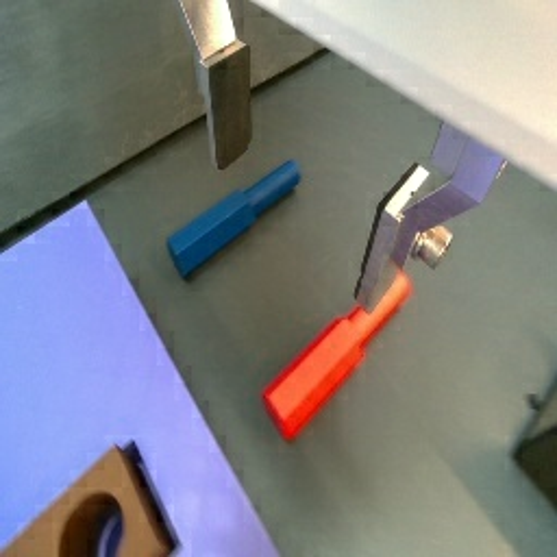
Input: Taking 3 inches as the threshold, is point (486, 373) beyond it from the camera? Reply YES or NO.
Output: YES
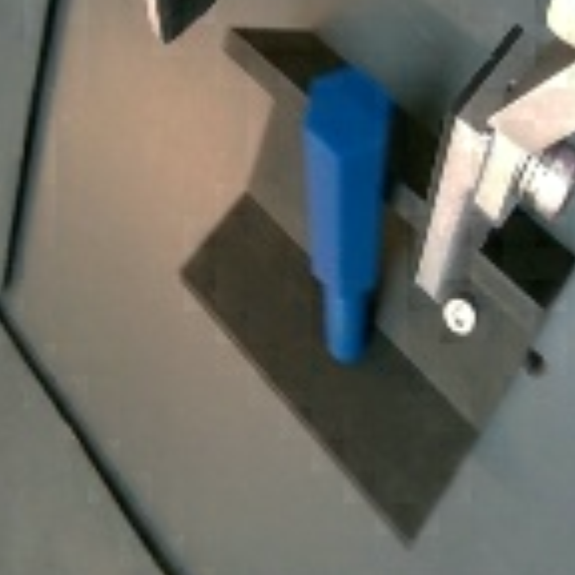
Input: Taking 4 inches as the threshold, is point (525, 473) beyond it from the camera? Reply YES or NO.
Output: YES
